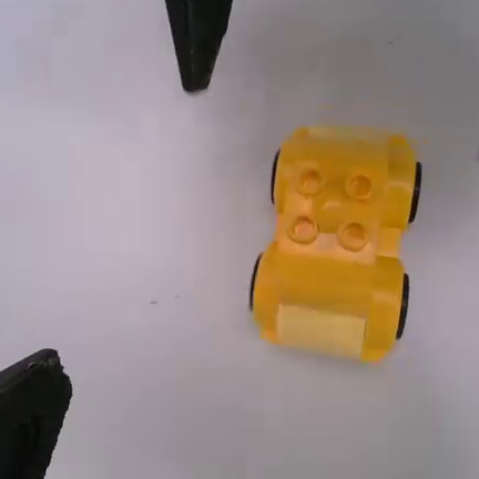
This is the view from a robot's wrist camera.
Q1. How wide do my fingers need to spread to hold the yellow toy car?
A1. 4.8 cm

